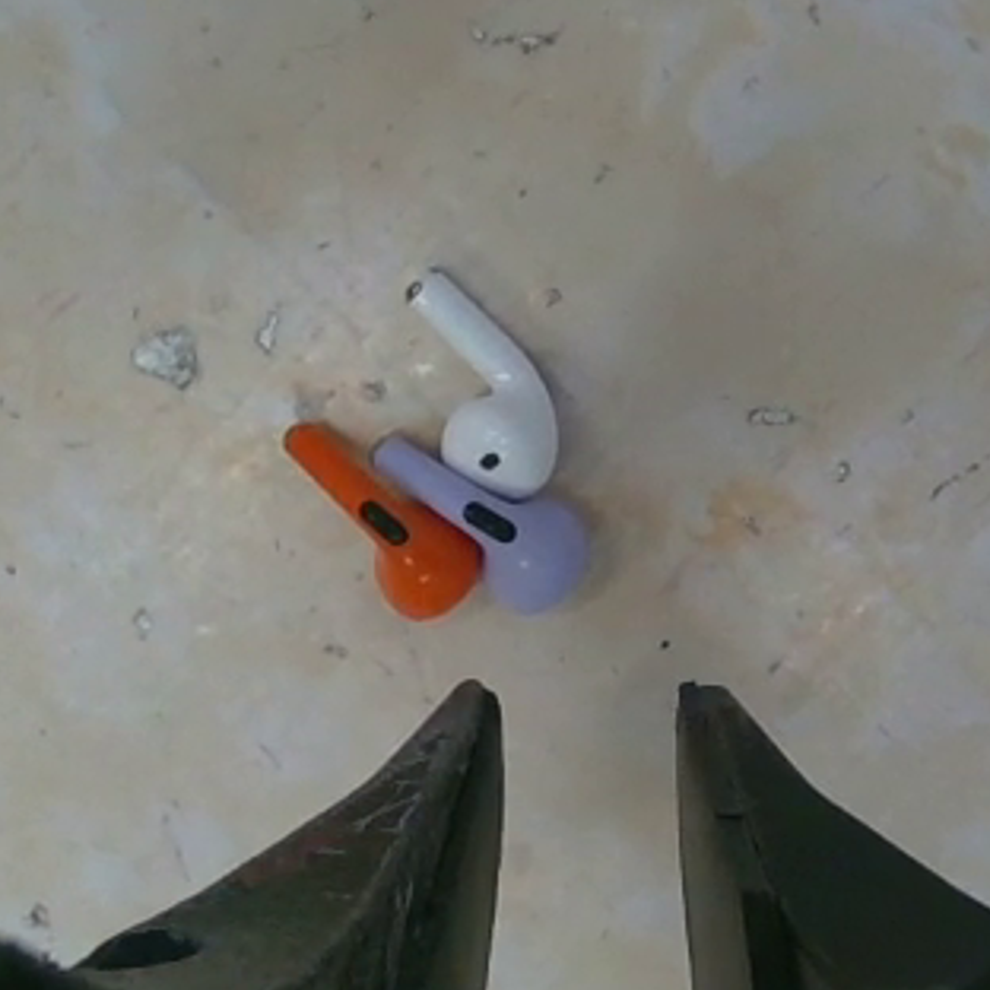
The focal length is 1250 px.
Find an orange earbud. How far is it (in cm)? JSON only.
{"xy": [385, 521], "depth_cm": 16.7}
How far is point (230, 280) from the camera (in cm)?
17.1
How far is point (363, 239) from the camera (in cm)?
17.1
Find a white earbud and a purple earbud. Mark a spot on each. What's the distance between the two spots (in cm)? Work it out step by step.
White earbud: at (493, 401), depth ≈ 16.8 cm
Purple earbud: at (493, 537), depth ≈ 16.8 cm
Difference in the image plane ≈ 1.8 cm
Depth difference = 16.8 − 16.8 = 0.0 cm
Distance = √(difference in the image plane² + depth difference²) = √(1.8² + 0.0²) = 1.8 cm
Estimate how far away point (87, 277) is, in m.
0.171
